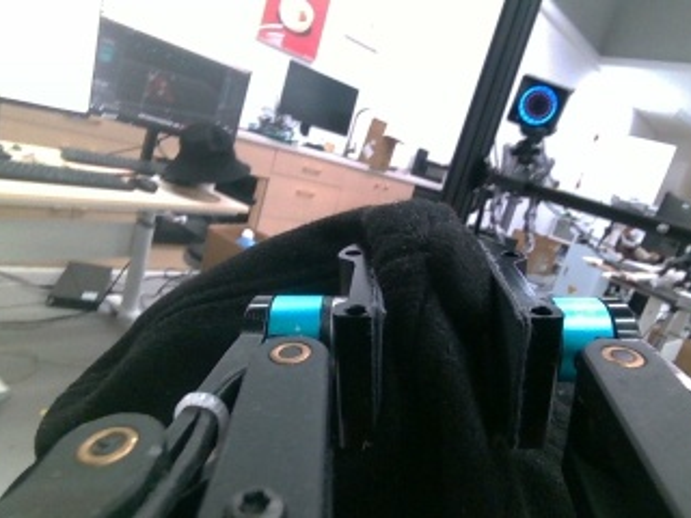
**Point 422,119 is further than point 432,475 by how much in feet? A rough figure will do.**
Approx. 13 feet.

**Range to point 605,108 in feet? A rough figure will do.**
Approx. 18 feet.

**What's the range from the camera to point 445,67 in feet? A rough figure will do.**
Approx. 13 feet.

